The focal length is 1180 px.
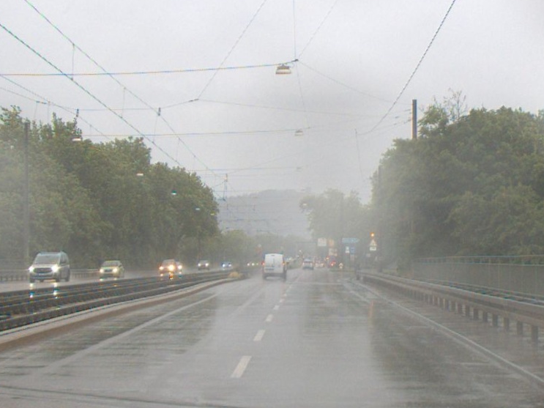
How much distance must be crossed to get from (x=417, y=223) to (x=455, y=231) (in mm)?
7014

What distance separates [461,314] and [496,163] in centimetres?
4569

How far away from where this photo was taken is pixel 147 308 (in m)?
31.6

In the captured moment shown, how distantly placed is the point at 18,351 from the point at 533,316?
764cm

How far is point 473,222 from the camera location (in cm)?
6920

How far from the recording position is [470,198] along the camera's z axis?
69.4m

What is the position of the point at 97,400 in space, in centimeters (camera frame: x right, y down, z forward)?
(-179, 193, 1224)

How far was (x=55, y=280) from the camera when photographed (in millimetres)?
72876

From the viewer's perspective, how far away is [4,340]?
18.6m

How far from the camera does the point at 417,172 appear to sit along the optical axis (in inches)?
2927

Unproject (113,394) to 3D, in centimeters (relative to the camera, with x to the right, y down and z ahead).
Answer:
(-173, 198, 1298)

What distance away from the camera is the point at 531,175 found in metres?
71.0

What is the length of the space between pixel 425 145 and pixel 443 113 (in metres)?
3.67

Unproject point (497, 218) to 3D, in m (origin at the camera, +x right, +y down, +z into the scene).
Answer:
(13.04, 0.78, 67.86)

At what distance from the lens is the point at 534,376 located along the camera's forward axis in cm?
1423

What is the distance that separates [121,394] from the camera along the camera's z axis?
12994mm

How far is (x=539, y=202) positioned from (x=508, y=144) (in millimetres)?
4816
